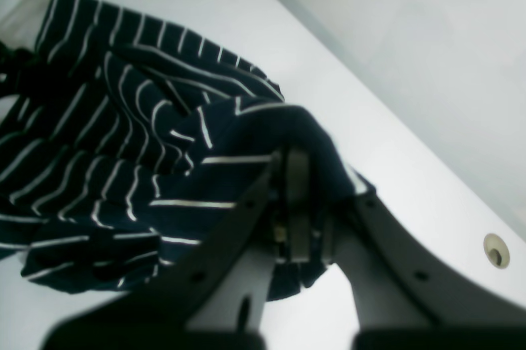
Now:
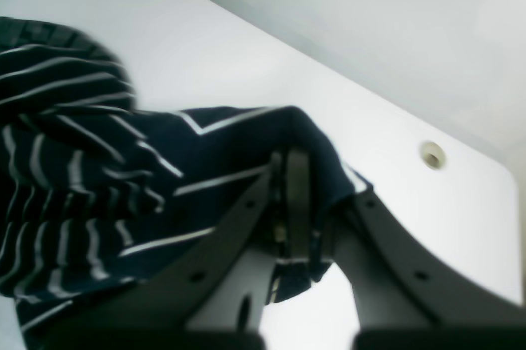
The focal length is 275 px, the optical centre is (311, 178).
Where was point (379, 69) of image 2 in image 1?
[462, 151]
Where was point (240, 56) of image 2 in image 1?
[341, 109]
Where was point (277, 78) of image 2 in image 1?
[368, 136]
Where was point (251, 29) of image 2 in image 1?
[354, 85]
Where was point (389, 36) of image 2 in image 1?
[483, 126]
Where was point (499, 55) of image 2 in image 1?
out of view
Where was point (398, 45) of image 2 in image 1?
[490, 136]
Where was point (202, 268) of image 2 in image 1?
on the gripper
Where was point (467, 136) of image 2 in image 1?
out of view
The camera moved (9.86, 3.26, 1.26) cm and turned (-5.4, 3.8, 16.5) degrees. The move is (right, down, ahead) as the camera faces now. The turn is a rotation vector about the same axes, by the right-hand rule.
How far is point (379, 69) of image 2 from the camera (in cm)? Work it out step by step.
In image 1: (462, 151)
Lens distortion: small
Corrected for the turn = (462, 151) rotated by (5.4, -3.8, -16.5) degrees = (425, 87)
Shift in x = 425 - 379 = 46 px
Pixels from centre = 425 - 311 = 114 px
Depth = (focal length * move right - pixels from centre * move ahead) / shift = (275 * 9.86 - 114 * 1.26) / 46 = (2711.5 - 143.64) / 46 = 2567.86 / 46 = 55.8 cm
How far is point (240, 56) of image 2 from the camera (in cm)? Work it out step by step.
In image 1: (341, 109)
Lens distortion: small
Corrected for the turn = (341, 109) rotated by (5.4, -3.8, -16.5) degrees = (298, 78)
Shift in x = 298 - 240 = 58 px
Pixels from centre = 298 - 311 = -13 px
Depth = (focal length * move right - pixels from centre * move ahead) / shift = (275 * 9.86 - (-13) * 1.26) / 58 = (2711.5 - (-16.38)) / 58 = 2727.88 / 58 = 47.0 cm
